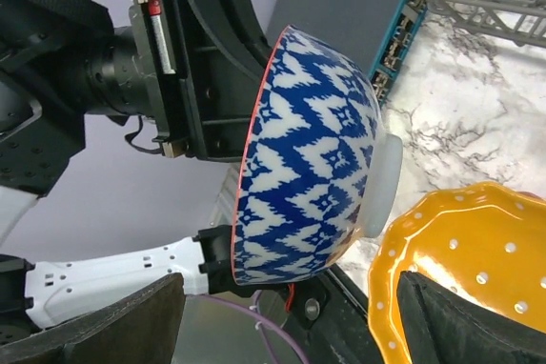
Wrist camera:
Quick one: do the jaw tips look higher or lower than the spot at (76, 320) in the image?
In the image, the jaw tips appear higher than the spot at (76, 320).
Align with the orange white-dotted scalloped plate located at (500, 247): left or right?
right
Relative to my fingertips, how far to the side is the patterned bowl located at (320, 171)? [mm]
Roughly 10 millimeters right for the patterned bowl located at (320, 171).
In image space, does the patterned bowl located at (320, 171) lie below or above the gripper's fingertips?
The patterned bowl located at (320, 171) appears above the gripper's fingertips in the 2D image.
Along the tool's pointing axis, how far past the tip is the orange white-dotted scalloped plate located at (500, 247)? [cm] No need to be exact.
Approx. 10 centimeters.
